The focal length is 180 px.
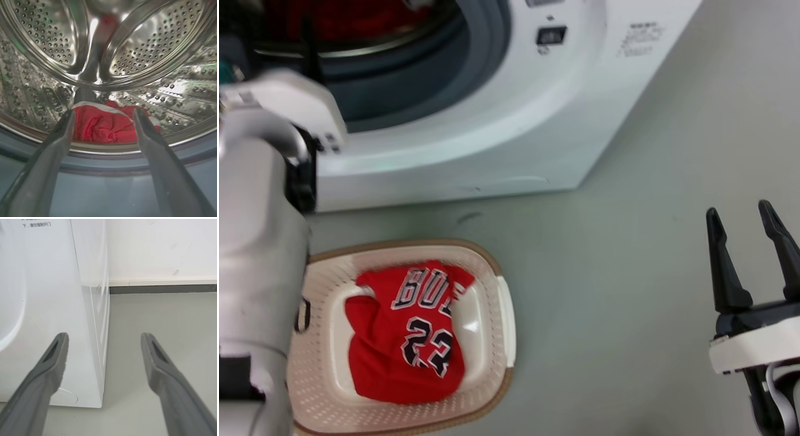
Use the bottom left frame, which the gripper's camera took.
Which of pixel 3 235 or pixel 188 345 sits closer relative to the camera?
pixel 3 235

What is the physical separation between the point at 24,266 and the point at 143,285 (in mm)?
738

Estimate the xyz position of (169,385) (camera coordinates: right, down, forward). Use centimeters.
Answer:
(2.5, 2.4, 7.6)

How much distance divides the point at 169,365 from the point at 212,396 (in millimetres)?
544

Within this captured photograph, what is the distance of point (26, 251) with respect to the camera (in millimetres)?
203

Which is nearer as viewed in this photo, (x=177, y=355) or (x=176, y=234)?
(x=177, y=355)

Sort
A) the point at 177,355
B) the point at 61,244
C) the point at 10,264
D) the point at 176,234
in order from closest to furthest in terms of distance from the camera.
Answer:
the point at 61,244 < the point at 10,264 < the point at 177,355 < the point at 176,234

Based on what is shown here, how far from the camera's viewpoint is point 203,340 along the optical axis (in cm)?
68.3

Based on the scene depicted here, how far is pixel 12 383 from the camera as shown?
422 mm

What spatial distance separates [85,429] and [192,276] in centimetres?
75.9

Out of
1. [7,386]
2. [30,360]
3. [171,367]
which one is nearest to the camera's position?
[171,367]

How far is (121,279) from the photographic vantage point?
879 millimetres

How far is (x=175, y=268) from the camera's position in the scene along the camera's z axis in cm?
82.0

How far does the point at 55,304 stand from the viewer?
0.828 feet

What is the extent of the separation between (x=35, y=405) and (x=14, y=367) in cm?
35.2

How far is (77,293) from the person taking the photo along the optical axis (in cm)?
23.9

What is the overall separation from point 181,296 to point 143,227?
36.3cm

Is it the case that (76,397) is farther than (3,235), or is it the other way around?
(76,397)

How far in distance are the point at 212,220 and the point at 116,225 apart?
356 mm

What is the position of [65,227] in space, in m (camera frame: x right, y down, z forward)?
(-0.045, -0.103, 0.185)

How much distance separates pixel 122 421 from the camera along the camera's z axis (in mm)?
490

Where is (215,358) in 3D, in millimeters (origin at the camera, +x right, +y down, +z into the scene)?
(358, 102, 623)

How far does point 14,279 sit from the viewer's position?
24.7cm
